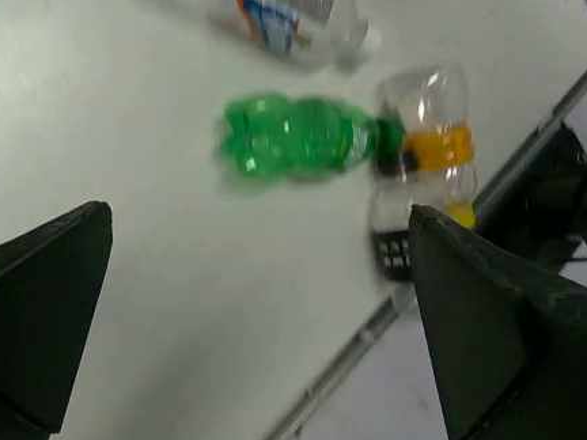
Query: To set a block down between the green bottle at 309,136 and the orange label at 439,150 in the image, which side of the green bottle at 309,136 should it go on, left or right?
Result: right
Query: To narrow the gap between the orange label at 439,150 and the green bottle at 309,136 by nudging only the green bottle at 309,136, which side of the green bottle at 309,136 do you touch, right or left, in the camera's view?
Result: left
